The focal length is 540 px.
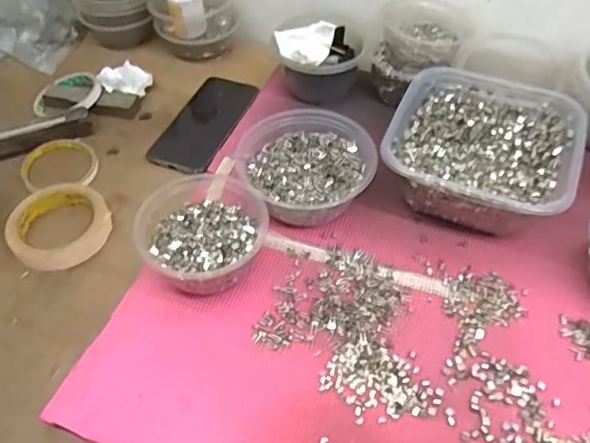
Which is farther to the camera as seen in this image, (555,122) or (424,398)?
(555,122)

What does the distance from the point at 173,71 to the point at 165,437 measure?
48.5 cm

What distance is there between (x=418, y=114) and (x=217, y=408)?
35.4cm

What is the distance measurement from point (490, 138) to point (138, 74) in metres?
0.431

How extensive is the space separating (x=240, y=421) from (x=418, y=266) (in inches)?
8.52

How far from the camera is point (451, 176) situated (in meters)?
0.518

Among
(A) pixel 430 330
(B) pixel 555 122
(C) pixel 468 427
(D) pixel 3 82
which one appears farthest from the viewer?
(D) pixel 3 82

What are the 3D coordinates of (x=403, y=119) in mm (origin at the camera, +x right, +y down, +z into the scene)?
(110, -104, 548)

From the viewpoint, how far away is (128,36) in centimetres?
75.8

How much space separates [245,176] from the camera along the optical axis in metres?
0.523

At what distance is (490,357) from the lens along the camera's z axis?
1.483 ft

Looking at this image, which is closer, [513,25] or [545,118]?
[545,118]

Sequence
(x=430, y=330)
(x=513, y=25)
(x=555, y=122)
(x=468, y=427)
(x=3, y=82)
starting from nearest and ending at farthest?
1. (x=468, y=427)
2. (x=430, y=330)
3. (x=555, y=122)
4. (x=513, y=25)
5. (x=3, y=82)

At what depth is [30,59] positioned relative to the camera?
72.7cm

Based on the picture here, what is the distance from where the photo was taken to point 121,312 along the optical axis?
48.5 centimetres

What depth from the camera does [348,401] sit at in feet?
1.415

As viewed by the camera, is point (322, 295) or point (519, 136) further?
point (519, 136)

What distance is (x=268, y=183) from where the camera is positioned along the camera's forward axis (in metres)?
0.518

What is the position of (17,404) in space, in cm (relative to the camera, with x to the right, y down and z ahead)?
(-22.8, 15.0, 43.9)

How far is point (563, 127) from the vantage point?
21.35 inches

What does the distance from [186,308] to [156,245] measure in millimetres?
64

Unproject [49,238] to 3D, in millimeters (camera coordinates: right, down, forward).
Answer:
(-254, 17, 552)

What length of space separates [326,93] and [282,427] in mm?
406
